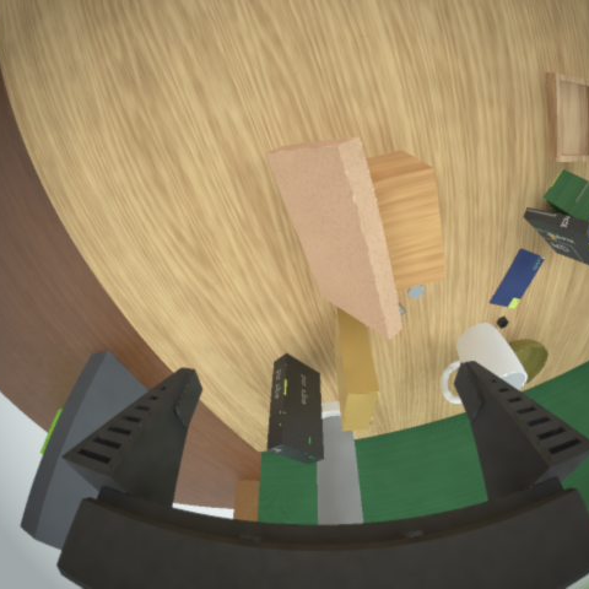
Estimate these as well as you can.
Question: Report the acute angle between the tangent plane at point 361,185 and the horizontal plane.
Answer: 34 deg

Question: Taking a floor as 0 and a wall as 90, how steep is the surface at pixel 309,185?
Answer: 56 deg

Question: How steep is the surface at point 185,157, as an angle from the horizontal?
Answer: 0 deg

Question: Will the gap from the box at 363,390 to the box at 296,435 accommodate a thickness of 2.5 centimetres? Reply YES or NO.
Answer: YES

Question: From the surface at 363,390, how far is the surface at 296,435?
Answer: 11.1 centimetres

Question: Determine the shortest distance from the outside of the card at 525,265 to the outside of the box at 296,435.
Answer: 25.3 centimetres

